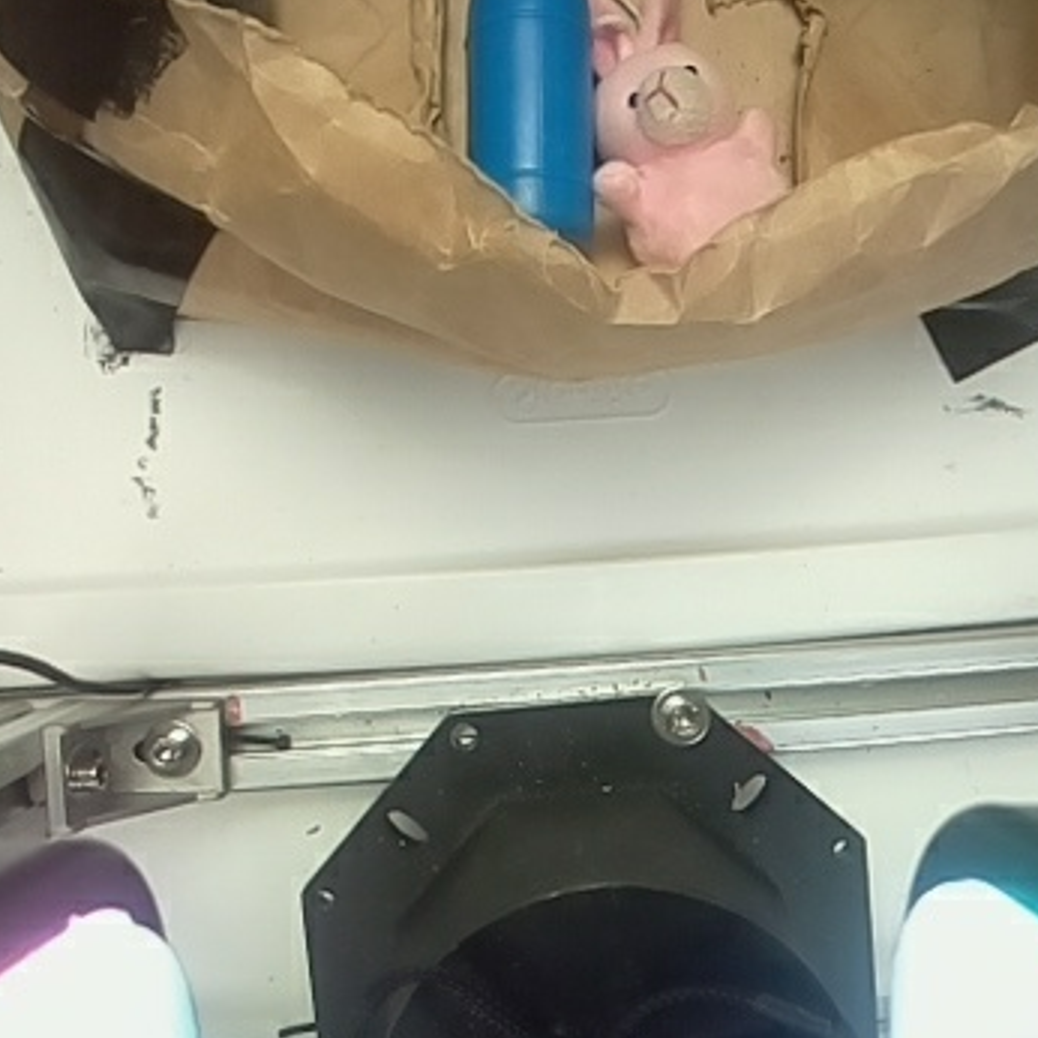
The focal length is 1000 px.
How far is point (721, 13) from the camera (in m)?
0.285
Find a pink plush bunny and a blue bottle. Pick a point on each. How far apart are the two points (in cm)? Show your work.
Pink plush bunny: pixel (685, 163), depth ≈ 26.0 cm
Blue bottle: pixel (532, 88), depth ≈ 25.6 cm
Offset in the image plane ≈ 4.4 cm
Depth offset = 26.0 − 25.6 = 0.4 cm
Distance = √(offset in the image plane² + depth offset²) = √(4.4² + 0.4²) = 4.4 cm
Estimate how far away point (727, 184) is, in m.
0.260
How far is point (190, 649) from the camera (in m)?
0.295
